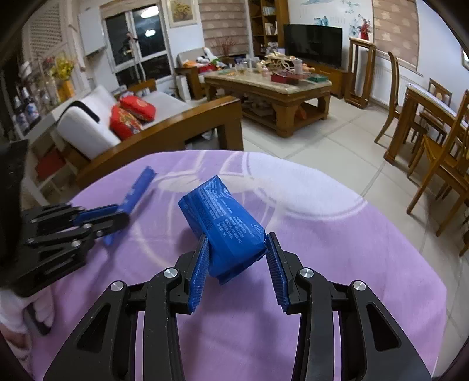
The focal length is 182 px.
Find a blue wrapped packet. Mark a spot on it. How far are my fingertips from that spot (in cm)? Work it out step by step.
Where the fingertips would meet: pixel (237, 246), depth: about 12.9 cm
Blue wrapped packet: pixel (222, 223), depth: about 11.1 cm
Forward = object depth - fingertip depth = 11.1 - 12.9 = -1.8 cm
Right of the fingertips: about -0.9 cm
Down from the fingertips: about -2.0 cm
Distance = sqrt(forward^2 + right^2 + down^2) = sqrt((-1.8)^2 + (-0.9)^2 + (-2.0)^2) = 2.8 cm
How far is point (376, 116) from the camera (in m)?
1.880
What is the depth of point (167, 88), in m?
2.847
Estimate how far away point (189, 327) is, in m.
0.105
